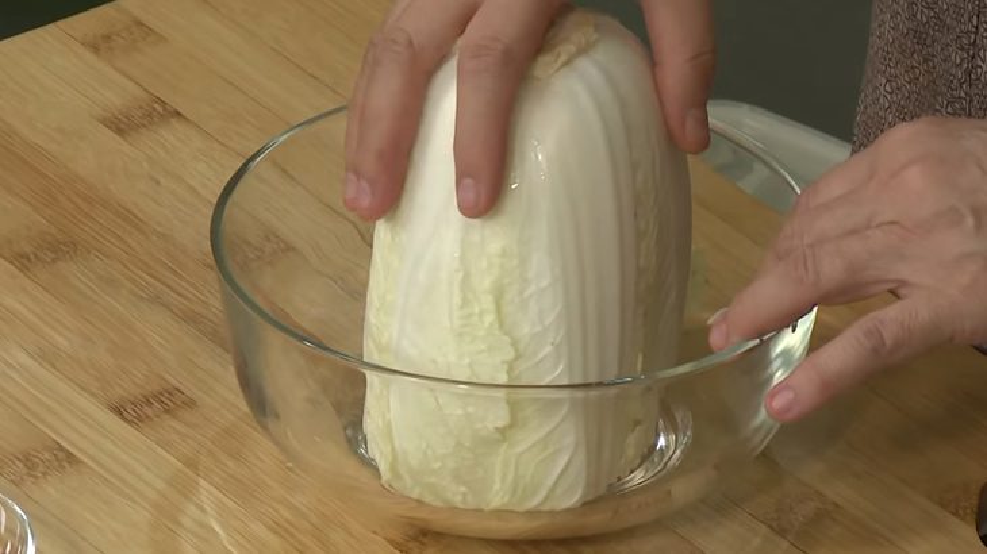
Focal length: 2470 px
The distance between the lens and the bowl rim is 85 cm.
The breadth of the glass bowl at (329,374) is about 21 cm.
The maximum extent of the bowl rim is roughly 22 cm.
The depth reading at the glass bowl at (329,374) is 89 cm.
